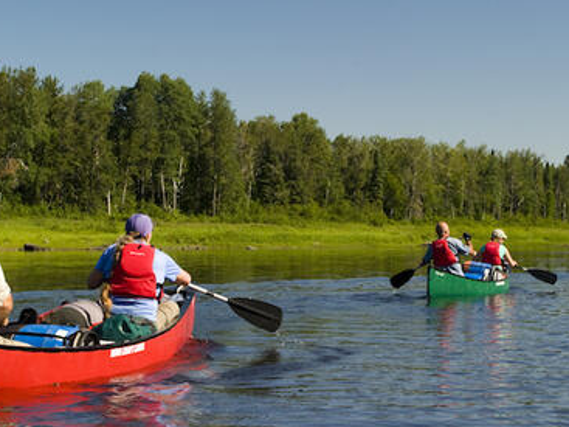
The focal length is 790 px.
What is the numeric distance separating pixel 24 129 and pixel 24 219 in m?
12.5

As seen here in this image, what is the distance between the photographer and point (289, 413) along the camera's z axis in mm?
8427

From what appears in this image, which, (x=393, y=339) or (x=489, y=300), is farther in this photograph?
(x=489, y=300)

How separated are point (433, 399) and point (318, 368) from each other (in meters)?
2.59

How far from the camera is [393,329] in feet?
51.2

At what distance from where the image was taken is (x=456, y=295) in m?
22.1

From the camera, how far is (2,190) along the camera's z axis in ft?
226

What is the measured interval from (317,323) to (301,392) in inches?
275

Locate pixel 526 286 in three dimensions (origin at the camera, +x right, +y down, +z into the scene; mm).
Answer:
(8310, 2508, 26910)

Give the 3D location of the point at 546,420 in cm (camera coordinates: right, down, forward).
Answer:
(270, 213, 802)

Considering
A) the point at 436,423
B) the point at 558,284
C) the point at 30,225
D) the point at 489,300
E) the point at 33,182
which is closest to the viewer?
the point at 436,423

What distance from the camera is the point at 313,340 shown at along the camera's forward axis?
14151 millimetres

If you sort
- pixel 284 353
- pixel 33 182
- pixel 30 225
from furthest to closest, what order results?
pixel 33 182 > pixel 30 225 > pixel 284 353

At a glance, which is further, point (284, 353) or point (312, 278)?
point (312, 278)

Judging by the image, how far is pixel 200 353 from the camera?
1294 cm

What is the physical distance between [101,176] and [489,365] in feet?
214

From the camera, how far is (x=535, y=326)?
15968 mm

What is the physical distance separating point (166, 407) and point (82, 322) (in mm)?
3055

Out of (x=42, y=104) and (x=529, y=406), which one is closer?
(x=529, y=406)

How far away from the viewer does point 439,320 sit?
1715 centimetres

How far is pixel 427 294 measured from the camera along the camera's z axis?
2204 centimetres

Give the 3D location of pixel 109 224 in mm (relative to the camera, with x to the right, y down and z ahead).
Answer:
(-13237, 851, 60237)

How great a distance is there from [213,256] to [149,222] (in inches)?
1298
